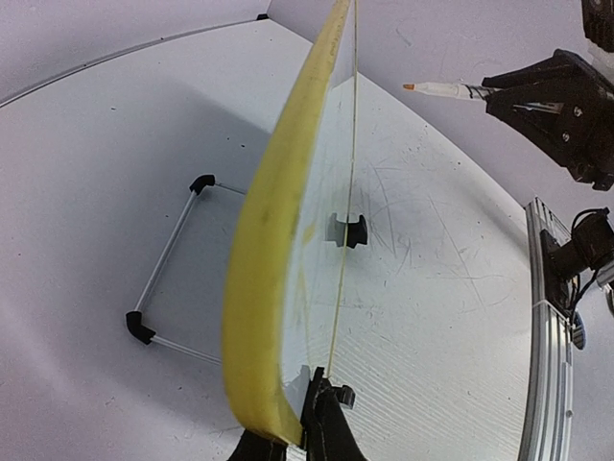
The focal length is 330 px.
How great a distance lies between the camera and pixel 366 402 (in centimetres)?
23.9

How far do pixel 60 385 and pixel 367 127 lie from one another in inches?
19.71

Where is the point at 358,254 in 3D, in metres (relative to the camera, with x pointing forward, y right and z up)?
(0.330, 0.061, -0.030)

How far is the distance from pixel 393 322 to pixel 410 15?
0.58 metres

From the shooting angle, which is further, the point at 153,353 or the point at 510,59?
the point at 510,59

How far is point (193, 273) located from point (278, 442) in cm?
20.4

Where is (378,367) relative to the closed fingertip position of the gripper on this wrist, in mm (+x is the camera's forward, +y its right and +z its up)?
(169, 69, -73)

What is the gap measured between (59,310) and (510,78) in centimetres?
35.3

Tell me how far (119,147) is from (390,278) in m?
0.31

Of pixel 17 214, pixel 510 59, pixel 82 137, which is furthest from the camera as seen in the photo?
pixel 510 59

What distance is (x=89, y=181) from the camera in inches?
10.06

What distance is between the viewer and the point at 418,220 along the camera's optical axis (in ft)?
1.33

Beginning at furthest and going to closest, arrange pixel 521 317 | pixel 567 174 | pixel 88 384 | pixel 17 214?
pixel 567 174 → pixel 521 317 → pixel 17 214 → pixel 88 384

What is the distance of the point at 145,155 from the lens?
0.30m

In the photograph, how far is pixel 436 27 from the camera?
0.52m

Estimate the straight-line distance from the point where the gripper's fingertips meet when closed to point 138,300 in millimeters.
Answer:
174

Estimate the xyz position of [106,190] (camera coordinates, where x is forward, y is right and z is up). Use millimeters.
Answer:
(259, -173, 30)

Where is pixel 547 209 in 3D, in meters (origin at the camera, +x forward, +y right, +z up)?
(0.597, 0.566, 0.033)

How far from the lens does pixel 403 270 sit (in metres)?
0.34

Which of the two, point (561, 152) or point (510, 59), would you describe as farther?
point (510, 59)

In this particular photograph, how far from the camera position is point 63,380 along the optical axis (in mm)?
163

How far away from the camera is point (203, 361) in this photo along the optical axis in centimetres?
21.4

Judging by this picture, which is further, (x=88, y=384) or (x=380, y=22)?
(x=380, y=22)

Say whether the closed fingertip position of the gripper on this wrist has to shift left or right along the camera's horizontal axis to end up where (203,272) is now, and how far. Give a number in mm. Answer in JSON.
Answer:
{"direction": "left", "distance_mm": 77}

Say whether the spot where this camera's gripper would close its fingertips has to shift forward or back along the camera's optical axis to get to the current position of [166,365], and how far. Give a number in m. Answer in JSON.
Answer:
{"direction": "forward", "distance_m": 0.108}

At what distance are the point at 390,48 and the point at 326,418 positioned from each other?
69.4 centimetres

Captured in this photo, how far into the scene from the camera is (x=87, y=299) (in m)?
0.20
